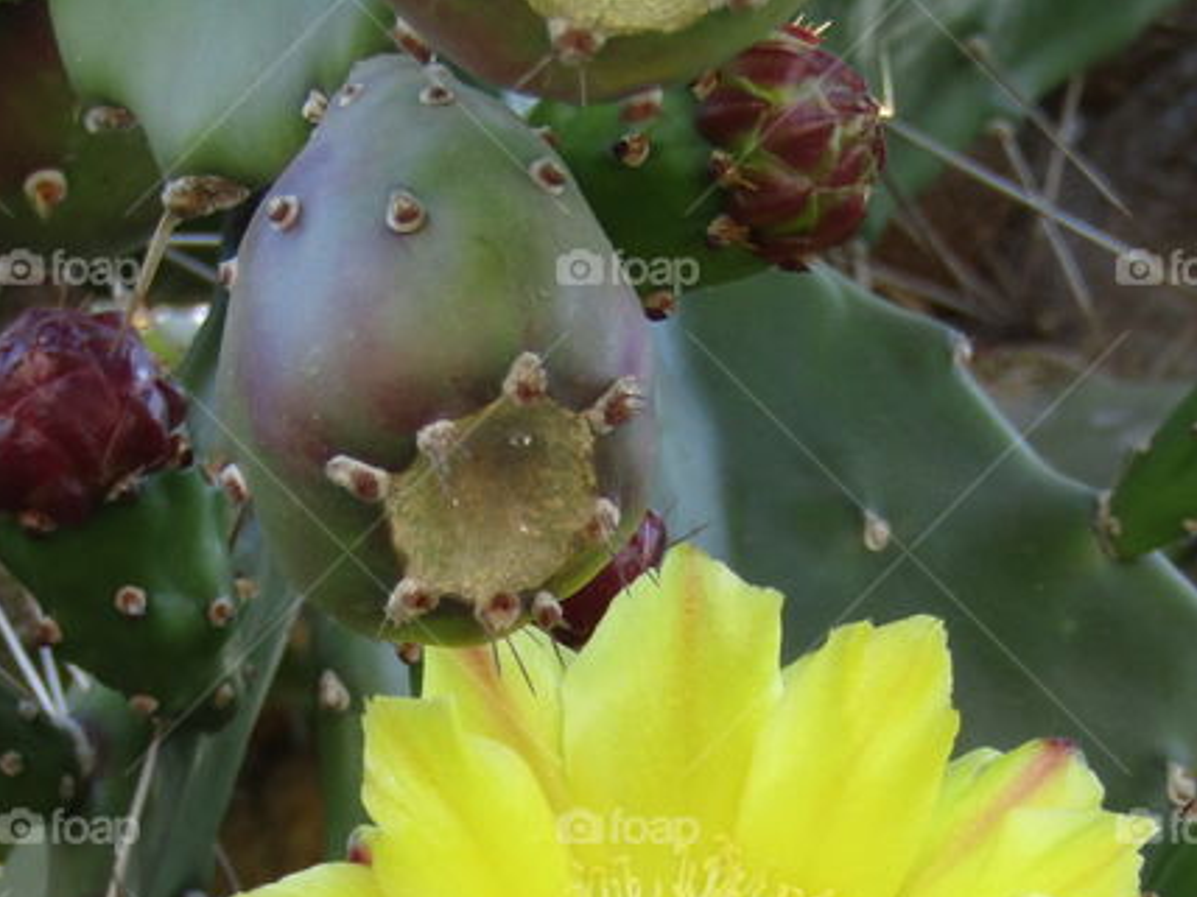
Depth of the yellow flower petal seen at [851, 764] from the viewer?
Answer: 31.3cm.
Report the depth value at the purple prickly pear fruit seen at [434, 364].
Answer: 29.1cm.
how far behind the spot at [552, 412], depth-wise, is the spot at [113, 632]?
Answer: 4.5cm.
